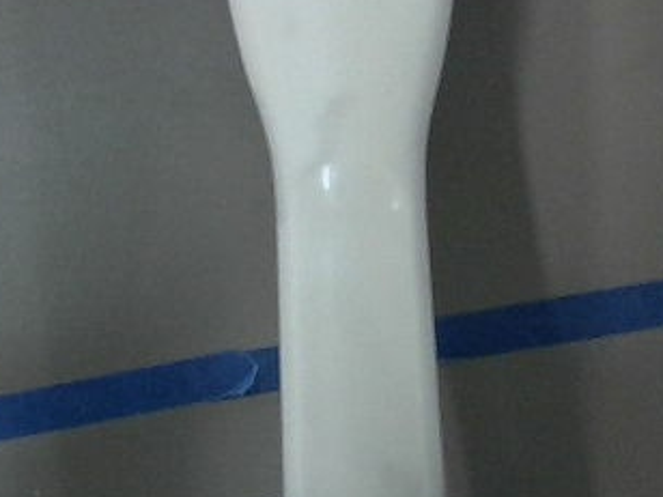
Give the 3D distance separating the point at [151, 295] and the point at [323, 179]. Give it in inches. Around 3 inches.
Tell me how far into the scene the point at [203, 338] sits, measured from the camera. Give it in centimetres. Around 22 centimetres.
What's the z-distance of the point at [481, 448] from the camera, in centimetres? Around 22 centimetres.
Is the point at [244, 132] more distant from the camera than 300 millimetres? No.
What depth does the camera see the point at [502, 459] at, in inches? Around 9 inches.
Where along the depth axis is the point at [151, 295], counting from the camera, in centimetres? Around 22 centimetres.
